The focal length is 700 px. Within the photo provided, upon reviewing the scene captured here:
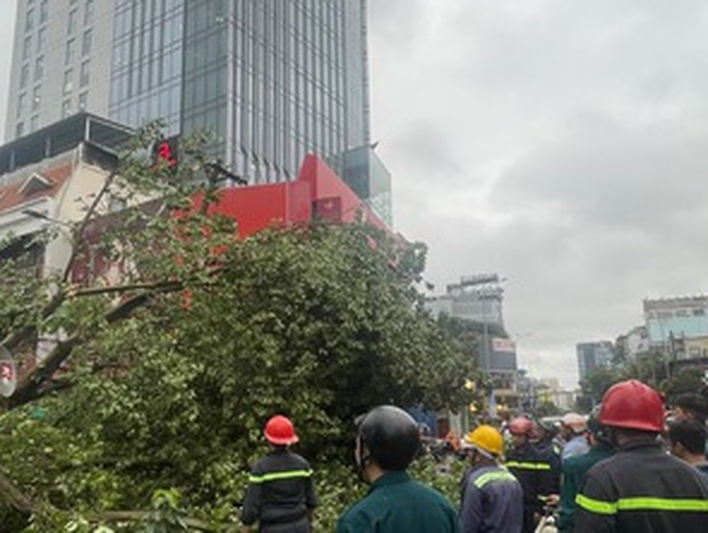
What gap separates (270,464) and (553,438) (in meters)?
3.19

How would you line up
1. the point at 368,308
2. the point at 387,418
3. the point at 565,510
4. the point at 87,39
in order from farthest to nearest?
the point at 87,39, the point at 368,308, the point at 565,510, the point at 387,418

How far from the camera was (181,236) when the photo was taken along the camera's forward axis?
37.1 ft

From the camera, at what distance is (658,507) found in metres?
2.75

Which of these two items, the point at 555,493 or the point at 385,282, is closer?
the point at 555,493

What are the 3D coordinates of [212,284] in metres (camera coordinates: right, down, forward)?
(-2.18, 0.30, 10.84)

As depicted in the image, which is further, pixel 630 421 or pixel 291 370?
pixel 291 370

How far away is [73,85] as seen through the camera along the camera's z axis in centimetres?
5667

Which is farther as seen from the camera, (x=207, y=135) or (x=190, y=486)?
(x=207, y=135)

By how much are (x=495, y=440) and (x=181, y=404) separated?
19.4ft

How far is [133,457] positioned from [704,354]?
231 feet

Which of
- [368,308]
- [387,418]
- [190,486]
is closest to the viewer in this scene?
[387,418]

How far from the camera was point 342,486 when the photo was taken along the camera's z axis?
1029cm

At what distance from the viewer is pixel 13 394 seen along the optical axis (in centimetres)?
904

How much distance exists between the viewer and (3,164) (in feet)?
139

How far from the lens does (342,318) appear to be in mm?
11398

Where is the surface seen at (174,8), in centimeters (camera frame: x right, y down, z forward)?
(-1290, -1837, 5153)

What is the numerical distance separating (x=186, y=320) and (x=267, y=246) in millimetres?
1723

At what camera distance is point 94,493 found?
8.29m

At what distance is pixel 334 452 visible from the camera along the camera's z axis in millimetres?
11592

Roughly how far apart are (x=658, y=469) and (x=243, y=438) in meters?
8.08

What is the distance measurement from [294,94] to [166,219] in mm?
44593

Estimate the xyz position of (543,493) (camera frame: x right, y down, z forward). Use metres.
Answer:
(1.77, 2.13, 6.47)
